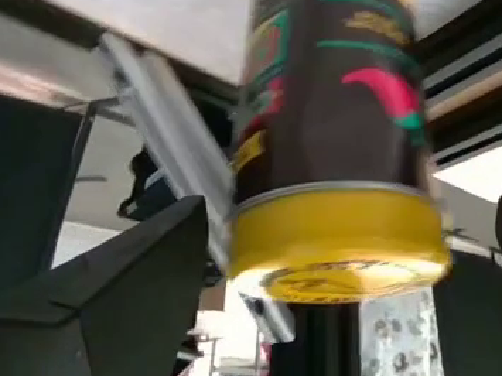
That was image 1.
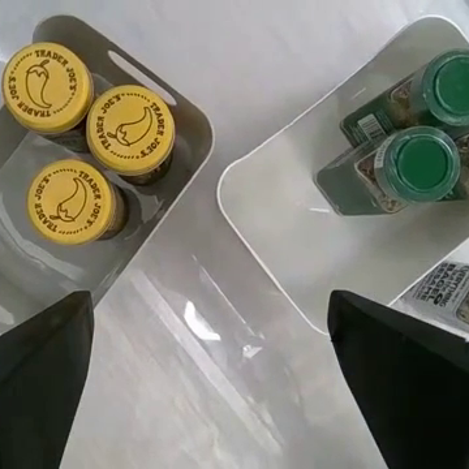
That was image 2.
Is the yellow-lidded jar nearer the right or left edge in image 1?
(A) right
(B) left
(A)
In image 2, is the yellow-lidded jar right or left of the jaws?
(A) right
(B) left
(B)
